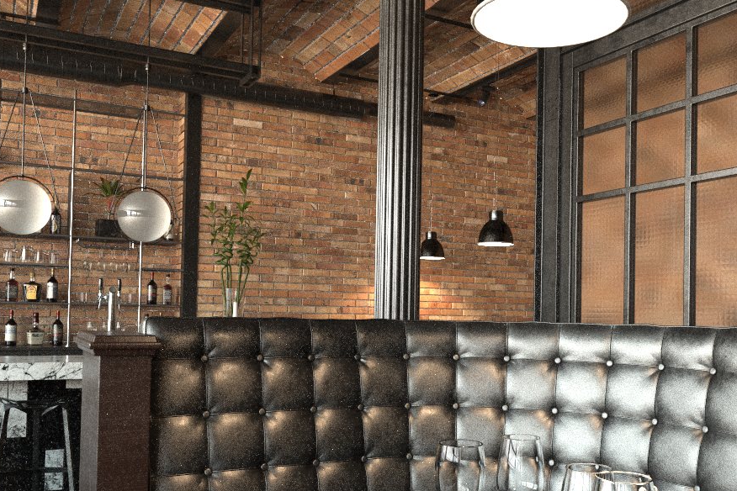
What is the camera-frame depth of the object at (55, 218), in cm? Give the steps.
Opposite edges: (56, 206), (54, 234)
Actual size across the view ≈ 24.0 cm
Size in pixels = √((56 − 54)² + (234 − 206)²) = 28 px
Focal length ≈ 750 px
Depth = focal length × actual size / size in pixels = 750 × 24.0 / 28 = 642.9 cm
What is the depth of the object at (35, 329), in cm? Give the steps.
Opposite edges: (35, 311), (35, 346)
Actual size across the view ≈ 28.9 cm
Size in pixels = 346 − 311 = 35 px
Depth = focal length × actual size / size in pixels = 750 × 28.9 / 35 = 619.3 cm
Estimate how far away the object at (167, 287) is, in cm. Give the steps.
Opposite edges: (167, 274), (167, 305)
Actual size across the view ≈ 28.3 cm
Size in pixels = 305 − 274 = 31 px
Depth = focal length × actual size / size in pixels = 750 × 28.3 / 31 = 684.7 cm
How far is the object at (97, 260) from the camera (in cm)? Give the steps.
Opposite edges: (101, 250), (95, 271)
Actual size across the view ≈ 19.5 cm
Size in pixels = √((101 − 95)² + (271 − 250)²) = 22 px
Depth = focal length × actual size / size in pixels = 750 × 19.5 / 22 = 664.8 cm
